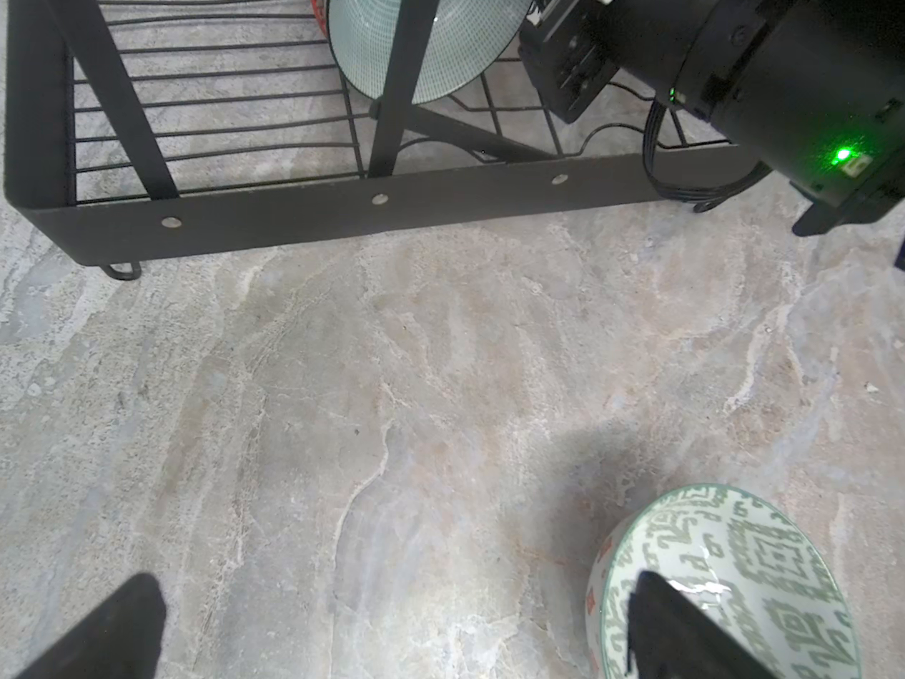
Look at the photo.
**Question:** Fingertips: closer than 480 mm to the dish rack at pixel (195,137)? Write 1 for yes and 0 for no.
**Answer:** 1

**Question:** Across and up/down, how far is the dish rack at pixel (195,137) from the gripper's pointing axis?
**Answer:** left 117 mm, up 51 mm

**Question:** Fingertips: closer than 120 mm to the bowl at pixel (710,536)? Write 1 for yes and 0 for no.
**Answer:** 0

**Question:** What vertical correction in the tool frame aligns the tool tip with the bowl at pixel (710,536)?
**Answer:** down 113 mm

